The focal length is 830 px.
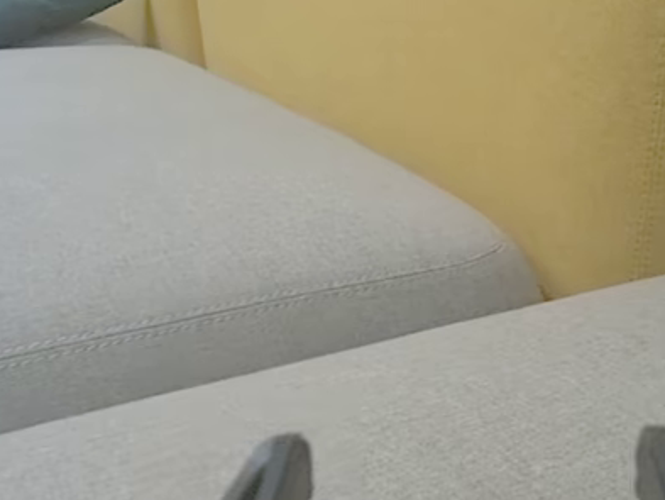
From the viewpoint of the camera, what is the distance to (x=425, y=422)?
0.287 m

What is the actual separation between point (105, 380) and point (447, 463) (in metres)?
0.275

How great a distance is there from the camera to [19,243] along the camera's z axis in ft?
1.808

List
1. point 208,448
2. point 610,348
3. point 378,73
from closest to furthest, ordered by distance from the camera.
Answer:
point 208,448 → point 610,348 → point 378,73

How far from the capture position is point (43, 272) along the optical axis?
0.524 m

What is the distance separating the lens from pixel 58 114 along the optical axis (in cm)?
88.1

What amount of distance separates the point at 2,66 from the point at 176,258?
2.568ft

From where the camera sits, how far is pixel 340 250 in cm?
56.3

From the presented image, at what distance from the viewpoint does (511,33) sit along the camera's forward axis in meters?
0.661

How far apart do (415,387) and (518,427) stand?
5.2 cm

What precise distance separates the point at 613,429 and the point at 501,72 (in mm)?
460

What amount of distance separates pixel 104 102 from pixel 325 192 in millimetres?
408

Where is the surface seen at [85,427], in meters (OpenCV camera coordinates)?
(-0.092, 0.067, 0.320)

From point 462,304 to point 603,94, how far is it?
0.176m

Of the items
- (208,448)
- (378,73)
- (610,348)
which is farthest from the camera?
(378,73)

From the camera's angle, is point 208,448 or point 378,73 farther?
point 378,73

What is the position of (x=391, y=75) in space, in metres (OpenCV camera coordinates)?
(0.061, -0.170, 0.856)

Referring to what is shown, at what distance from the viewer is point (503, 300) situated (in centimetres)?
59.0

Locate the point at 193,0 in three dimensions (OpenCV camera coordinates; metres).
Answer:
(-0.229, -0.420, 1.561)

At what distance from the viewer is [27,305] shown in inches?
19.61

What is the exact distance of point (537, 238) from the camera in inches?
26.00
